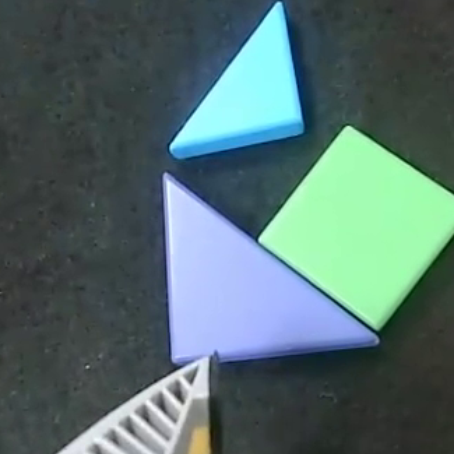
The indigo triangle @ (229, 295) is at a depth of 14.2 centimetres.
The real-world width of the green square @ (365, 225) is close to 3.5 centimetres.
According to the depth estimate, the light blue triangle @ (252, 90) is 15.5 centimetres from the camera.
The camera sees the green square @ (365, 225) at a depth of 14.0 centimetres.
